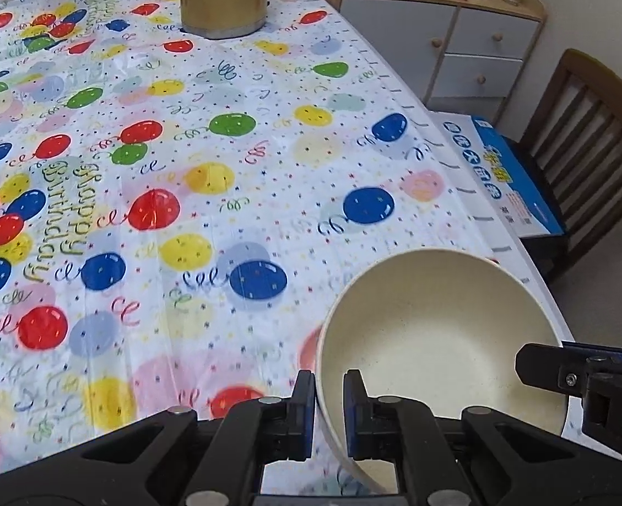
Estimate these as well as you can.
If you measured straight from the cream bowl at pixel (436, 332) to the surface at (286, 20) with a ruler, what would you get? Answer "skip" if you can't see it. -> 0.610 metres
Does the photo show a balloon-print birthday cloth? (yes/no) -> Yes
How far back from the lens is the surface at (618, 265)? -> 0.825 metres
